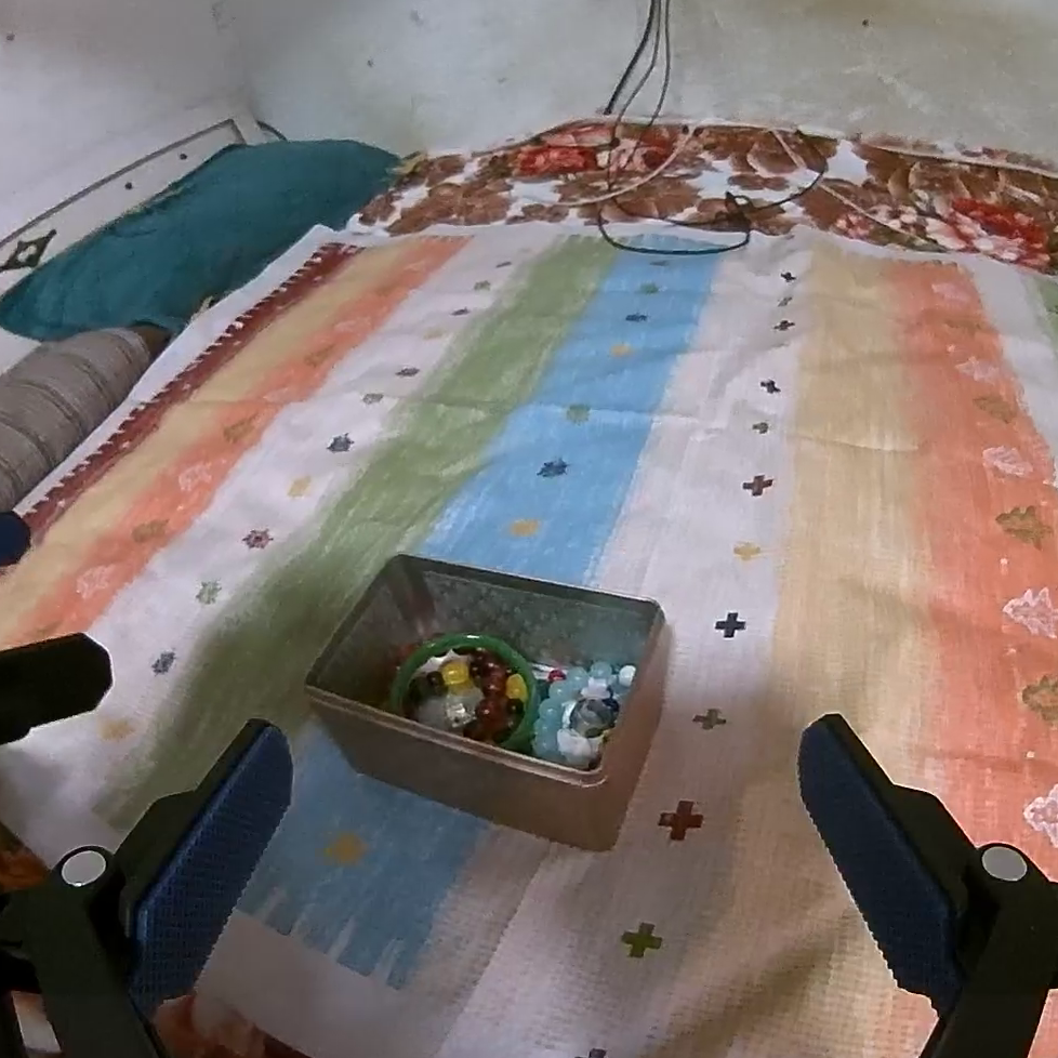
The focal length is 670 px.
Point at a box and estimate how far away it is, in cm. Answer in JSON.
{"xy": [422, 598], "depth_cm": 34.2}
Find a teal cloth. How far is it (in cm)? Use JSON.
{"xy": [206, 237], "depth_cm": 78.6}
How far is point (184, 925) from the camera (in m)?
0.068
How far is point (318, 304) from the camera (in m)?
0.753
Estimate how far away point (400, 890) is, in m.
0.255
